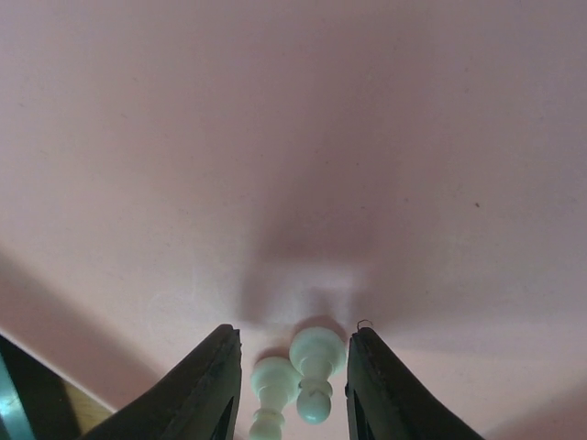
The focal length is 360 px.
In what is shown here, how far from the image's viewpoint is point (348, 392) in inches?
3.92

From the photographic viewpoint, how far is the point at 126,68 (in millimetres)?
81

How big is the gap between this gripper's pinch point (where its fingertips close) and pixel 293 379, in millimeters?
16

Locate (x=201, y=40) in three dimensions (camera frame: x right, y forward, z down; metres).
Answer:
(-0.020, 0.077, -0.039)

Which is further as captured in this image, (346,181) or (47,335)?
(47,335)

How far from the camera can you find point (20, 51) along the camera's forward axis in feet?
0.271

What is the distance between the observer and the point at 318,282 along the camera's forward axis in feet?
0.315

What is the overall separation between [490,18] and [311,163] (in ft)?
0.150

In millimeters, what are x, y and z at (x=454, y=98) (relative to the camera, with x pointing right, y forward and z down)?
(34, 75, -26)

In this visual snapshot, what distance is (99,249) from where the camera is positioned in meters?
0.101

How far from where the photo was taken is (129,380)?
0.368 feet

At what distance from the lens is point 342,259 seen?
0.093 metres

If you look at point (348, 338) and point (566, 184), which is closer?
point (566, 184)

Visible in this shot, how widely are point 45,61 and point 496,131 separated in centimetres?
10.3

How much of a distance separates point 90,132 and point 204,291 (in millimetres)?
51

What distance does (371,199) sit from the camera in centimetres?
8.6

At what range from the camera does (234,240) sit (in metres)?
0.095

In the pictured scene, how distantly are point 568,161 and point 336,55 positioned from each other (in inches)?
2.17

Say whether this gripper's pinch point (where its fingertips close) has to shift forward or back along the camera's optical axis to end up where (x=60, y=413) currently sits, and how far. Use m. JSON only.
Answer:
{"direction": "forward", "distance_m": 0.032}

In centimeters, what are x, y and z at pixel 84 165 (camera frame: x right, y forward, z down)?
(-5.4, 9.2, -1.4)

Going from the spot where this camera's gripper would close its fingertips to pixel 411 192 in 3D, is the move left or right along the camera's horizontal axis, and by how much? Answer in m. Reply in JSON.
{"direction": "right", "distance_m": 0.026}

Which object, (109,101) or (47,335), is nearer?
(109,101)

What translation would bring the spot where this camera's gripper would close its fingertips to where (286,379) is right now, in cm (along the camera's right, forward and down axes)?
(-0.3, 0.8, 1.2)

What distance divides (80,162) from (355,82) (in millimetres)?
71

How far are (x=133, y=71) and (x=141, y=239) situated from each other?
0.141 ft
